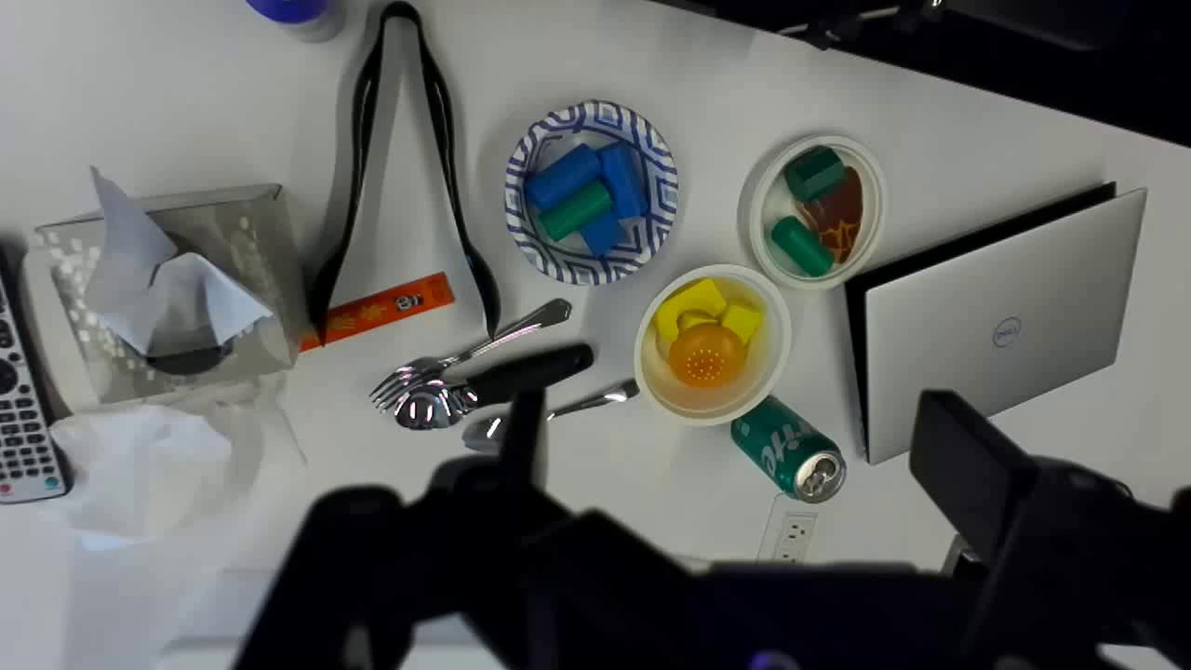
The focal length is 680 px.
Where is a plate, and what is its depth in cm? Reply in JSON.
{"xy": [757, 222], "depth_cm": 64.3}
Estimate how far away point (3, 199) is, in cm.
48.3
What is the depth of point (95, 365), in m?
0.41
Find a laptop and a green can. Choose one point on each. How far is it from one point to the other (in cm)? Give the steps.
Laptop: at (1005, 317), depth ≈ 73.1 cm
Green can: at (791, 452), depth ≈ 62.9 cm
Offset in the image plane ≈ 28.8 cm
Depth offset = 73.1 - 62.9 = 10.2 cm
Distance = sqrt(offset in the image plane^2 + depth offset^2) = sqrt(28.8^2 + 10.2^2) = 30.6 cm
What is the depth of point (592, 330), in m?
0.64
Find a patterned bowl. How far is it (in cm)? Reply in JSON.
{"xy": [665, 178], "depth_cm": 58.3}
